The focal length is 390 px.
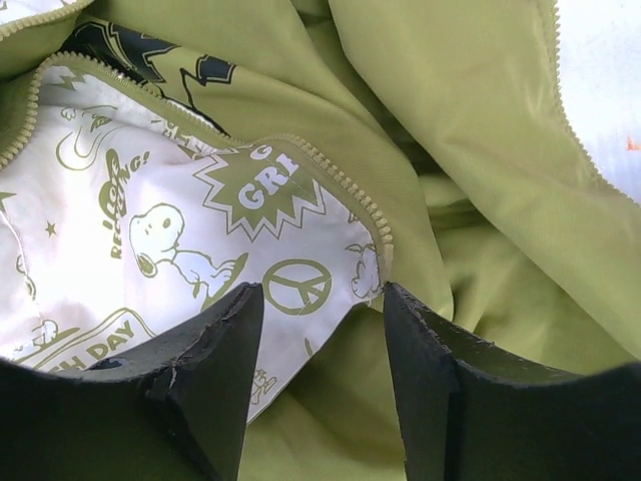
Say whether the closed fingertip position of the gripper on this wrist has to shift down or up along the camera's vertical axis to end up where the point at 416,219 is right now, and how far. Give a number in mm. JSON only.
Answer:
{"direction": "up", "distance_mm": 28}

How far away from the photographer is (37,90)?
183 millimetres

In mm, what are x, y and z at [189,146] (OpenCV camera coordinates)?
(-68, -50, 202)

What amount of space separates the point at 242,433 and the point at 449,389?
8.0cm

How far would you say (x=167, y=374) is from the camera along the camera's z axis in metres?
0.066

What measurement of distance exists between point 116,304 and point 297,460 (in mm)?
112

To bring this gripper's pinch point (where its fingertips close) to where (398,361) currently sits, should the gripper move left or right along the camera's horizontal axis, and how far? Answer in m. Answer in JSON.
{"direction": "right", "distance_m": 0.024}

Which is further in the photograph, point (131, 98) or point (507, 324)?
point (131, 98)

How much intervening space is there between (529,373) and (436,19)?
0.137 metres

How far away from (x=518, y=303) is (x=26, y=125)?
0.240m

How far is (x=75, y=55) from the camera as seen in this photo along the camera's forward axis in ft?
0.620

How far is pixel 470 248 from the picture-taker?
17.0cm

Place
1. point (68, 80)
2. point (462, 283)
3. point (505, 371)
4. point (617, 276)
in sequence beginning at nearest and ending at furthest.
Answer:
point (505, 371) < point (617, 276) < point (462, 283) < point (68, 80)

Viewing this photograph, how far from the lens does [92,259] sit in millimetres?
192

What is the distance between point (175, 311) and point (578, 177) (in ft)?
0.586

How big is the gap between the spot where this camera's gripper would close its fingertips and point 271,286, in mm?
26

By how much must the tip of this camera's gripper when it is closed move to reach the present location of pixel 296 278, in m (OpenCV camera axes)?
(-0.010, -0.004, 0.014)

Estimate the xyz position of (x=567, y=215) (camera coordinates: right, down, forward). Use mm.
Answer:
(92, -11, 145)

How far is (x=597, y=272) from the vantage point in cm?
14.0

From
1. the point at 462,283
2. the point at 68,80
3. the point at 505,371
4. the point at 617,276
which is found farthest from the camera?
the point at 68,80

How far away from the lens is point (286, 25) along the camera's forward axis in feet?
0.551

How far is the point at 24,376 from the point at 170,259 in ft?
0.471

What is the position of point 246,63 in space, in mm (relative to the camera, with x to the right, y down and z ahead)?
(-33, -82, 176)

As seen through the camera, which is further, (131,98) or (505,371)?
(131,98)

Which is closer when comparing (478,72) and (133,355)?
(133,355)

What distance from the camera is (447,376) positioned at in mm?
74

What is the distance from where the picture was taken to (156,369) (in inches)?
2.67
